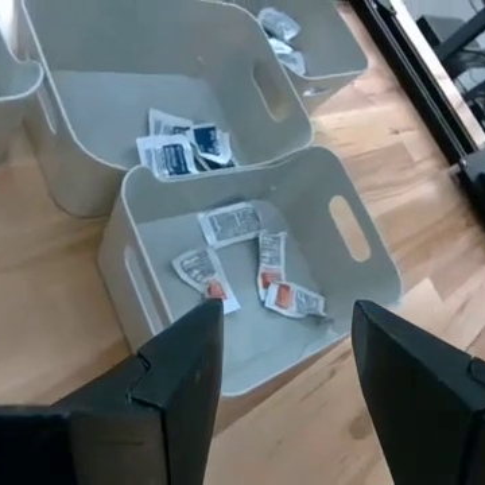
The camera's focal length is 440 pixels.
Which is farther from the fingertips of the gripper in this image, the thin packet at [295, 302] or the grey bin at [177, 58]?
the grey bin
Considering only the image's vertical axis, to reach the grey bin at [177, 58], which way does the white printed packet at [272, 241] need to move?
up
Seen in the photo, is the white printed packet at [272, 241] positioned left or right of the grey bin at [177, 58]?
right
